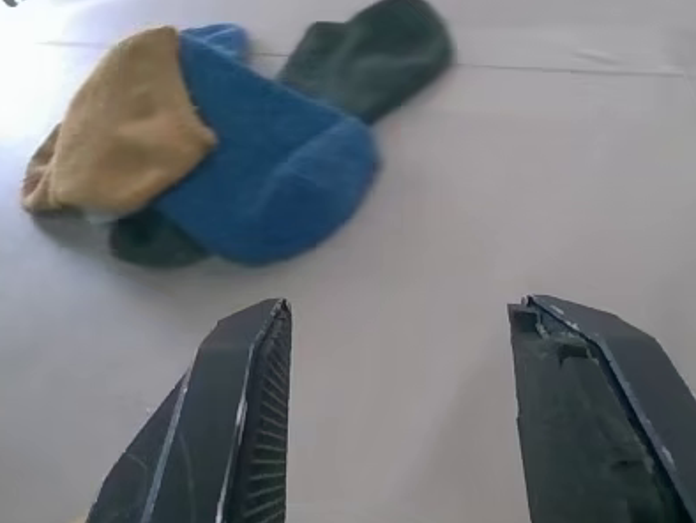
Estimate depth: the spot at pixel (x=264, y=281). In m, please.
0.268 m
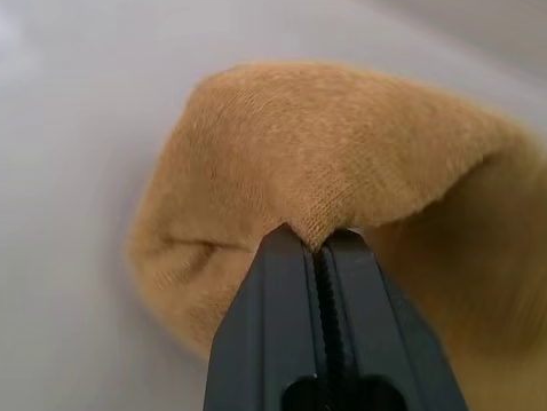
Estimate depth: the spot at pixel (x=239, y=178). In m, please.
0.104 m
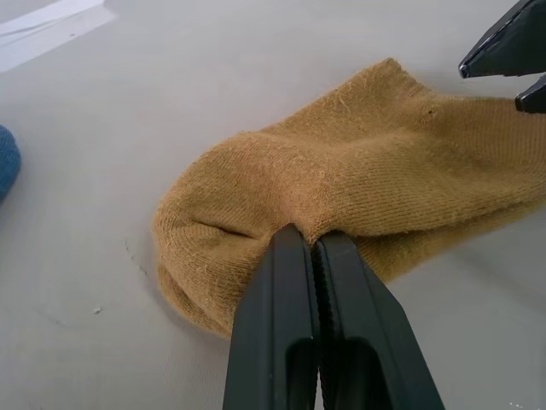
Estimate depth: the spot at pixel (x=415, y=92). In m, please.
0.160 m
